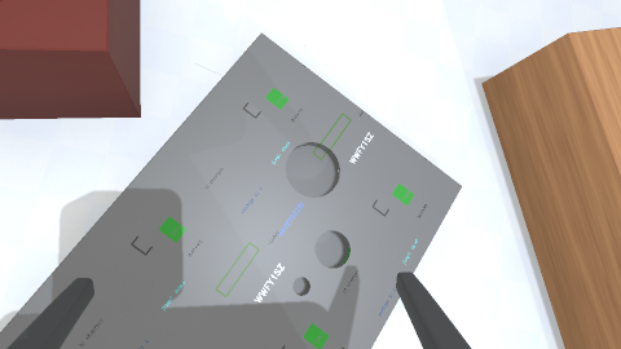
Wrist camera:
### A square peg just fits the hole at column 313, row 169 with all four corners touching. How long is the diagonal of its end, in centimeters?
2.5

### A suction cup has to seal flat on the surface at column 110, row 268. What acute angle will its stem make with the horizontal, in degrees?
90

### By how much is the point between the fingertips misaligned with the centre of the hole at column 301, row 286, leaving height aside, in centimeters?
2.6

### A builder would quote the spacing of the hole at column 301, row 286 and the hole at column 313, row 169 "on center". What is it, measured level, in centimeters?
4.9

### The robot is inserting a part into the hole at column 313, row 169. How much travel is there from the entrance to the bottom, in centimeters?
0.6

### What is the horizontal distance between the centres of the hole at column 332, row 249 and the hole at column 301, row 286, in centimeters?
2.0

